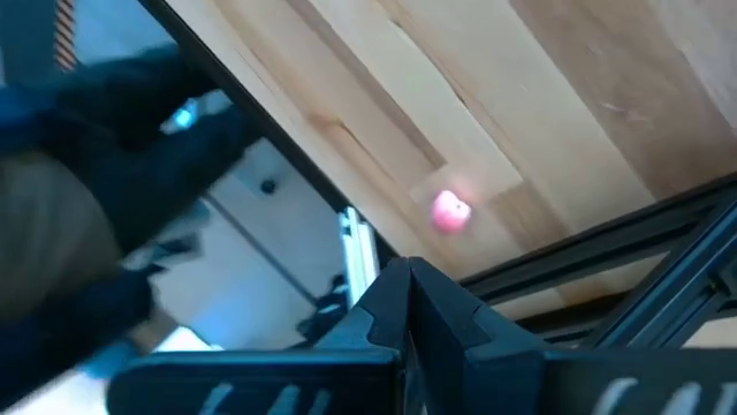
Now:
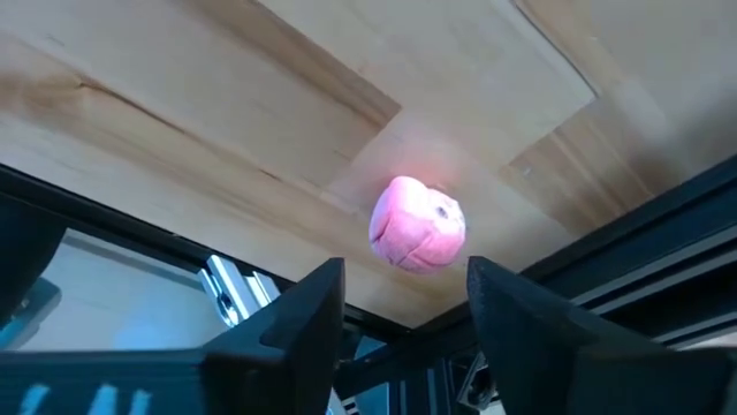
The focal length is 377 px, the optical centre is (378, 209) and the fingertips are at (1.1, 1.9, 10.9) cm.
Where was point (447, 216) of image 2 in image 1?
[457, 211]
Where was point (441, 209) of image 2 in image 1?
[459, 205]
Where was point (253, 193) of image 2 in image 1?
[382, 183]
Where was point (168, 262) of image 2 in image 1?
[330, 204]
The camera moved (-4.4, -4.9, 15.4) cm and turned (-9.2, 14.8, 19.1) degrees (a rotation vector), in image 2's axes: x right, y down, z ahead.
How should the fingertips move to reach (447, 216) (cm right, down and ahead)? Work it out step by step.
Match in image 1: (457, 211)
Lens distortion: small
With the camera's turn undone = (457, 211) rotated by (9.2, -14.8, -19.1) degrees = (347, 141)
Shift in x = 347 - 447 = -100 px
Pixels from centre = 347 - 378 = -31 px
Depth = (focal length · move right - pixels from centre · move ahead) / shift = (377 · (-4.4) - (-31) · 15.4) / (-100) = (-1658.8 - (-477.4)) / (-100) = -1181.4 / (-100) = 11.8 cm
Right of the camera = (x - centre x) · depth / focal length = (447 - 378) · 11.8 / 377 = 2.2 cm
Down from the camera = (y - centre y) · depth / focal length = (216 - 209) · 11.8 / 377 = 0.2 cm
From the fingertips = (right, down, depth) - fingertips = (2.2, 0.2, 11.8) - (1.1, 1.9, 10.9) = (1.1, -1.7, 0.9) cm
Would the fingertips close on that exact spot? maybe
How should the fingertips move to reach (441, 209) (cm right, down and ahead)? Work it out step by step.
Match in image 1: (459, 205)
Lens distortion: small
With the camera's turn undone = (459, 205) rotated by (9.2, -14.8, -19.1) degrees = (347, 135)
Shift in x = 347 - 441 = -94 px
Pixels from centre = 347 - 378 = -31 px
Depth = (focal length · move right - pixels from centre · move ahead) / shift = (377 · (-4.4) - (-31) · 15.4) / (-94) = (-1658.8 - (-477.4)) / (-94) = -1181.4 / (-94) = 12.6 cm
Right of the camera = (x - centre x) · depth / focal length = (441 - 378) · 12.6 / 377 = 2.1 cm
Down from the camera = (y - centre y) · depth / focal length = (209 - 209) · 12.6 / 377 = 0.0 cm
From the fingertips = (right, down, depth) - fingertips = (2.1, 0.0, 12.6) - (1.1, 1.9, 10.9) = (1.0, -1.9, 1.7) cm
Would the fingertips close on that exact spot? no
